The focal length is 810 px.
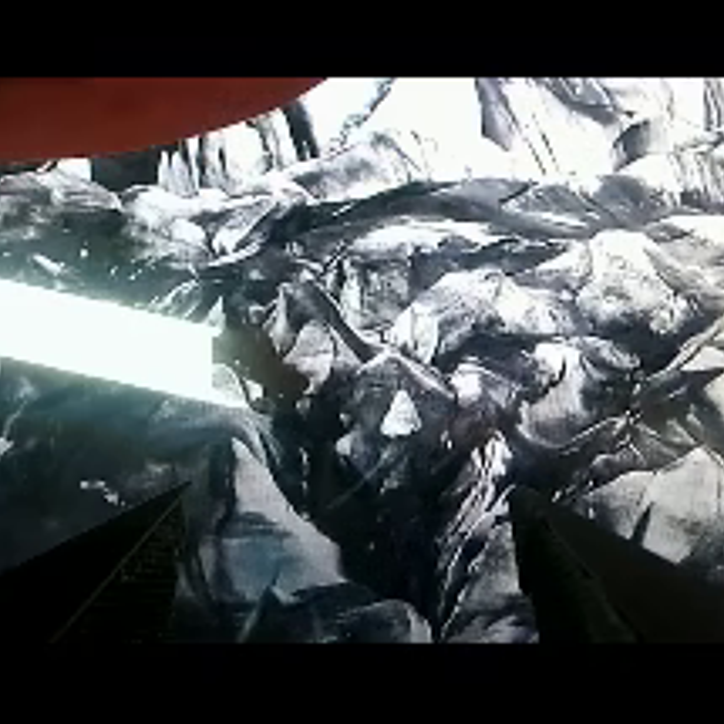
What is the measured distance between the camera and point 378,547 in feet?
1.115

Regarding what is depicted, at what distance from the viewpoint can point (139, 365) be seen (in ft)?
1.056

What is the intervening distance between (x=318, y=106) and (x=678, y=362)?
0.179m

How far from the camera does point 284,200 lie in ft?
1.038

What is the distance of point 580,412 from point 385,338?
0.287 feet

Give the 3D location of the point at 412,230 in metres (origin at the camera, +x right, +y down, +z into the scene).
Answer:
(0.020, -0.052, 0.323)

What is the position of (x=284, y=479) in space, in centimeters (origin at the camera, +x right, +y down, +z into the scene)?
(-3.2, 4.9, 33.3)

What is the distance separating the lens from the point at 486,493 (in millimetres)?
340

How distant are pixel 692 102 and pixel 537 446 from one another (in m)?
0.149

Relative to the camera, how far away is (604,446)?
34.1 centimetres

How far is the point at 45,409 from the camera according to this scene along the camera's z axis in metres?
0.321

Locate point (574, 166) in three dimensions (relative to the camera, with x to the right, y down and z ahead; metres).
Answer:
(0.084, -0.077, 0.323)

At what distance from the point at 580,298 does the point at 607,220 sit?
0.032m

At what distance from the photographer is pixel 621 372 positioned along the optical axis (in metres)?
0.337

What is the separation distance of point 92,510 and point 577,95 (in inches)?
10.04

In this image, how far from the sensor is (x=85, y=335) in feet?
1.044

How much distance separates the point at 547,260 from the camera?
1.076 ft

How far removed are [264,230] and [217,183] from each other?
0.025 m
